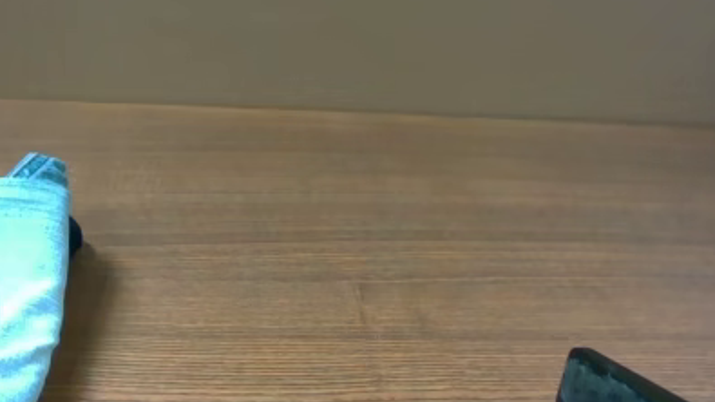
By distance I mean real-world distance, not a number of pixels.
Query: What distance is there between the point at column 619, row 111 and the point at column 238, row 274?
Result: 488 mm
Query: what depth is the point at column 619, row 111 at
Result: 675 mm
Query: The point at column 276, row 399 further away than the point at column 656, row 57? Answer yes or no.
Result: no
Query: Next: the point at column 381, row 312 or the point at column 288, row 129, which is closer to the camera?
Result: the point at column 381, row 312
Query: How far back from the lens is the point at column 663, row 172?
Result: 593 mm
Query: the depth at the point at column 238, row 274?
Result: 381 mm
